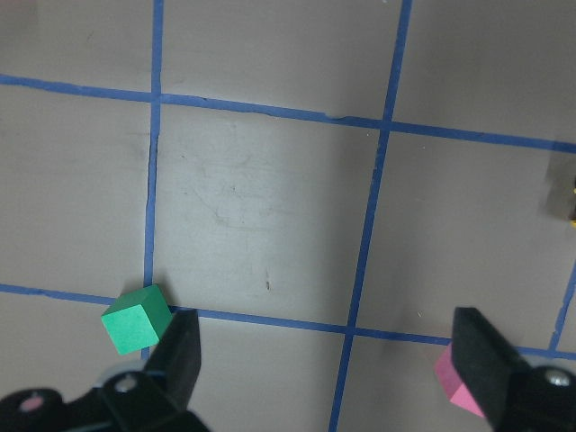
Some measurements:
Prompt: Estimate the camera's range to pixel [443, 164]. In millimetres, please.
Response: 445 mm

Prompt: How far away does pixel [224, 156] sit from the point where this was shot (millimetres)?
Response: 448 mm

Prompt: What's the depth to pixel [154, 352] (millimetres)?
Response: 116 mm

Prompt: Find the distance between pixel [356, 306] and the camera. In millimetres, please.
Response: 489 mm

